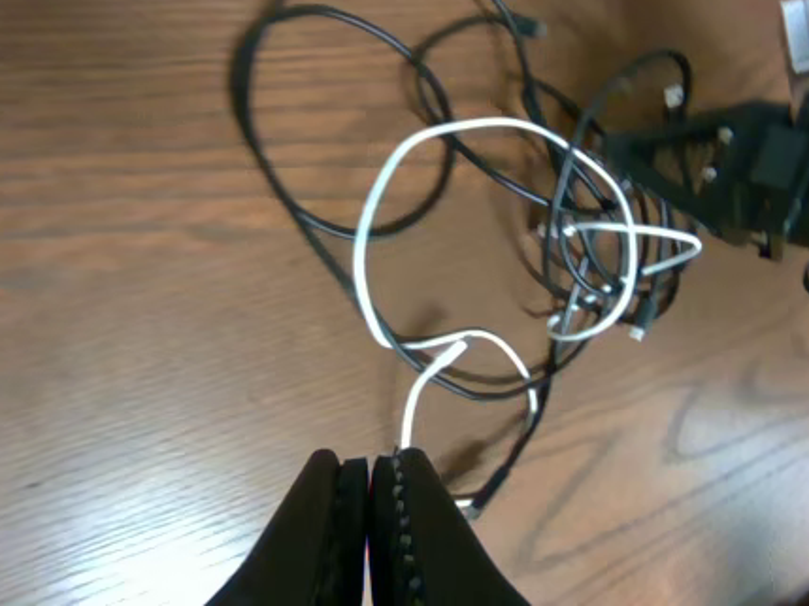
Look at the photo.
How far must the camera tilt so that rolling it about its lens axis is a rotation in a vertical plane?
61°

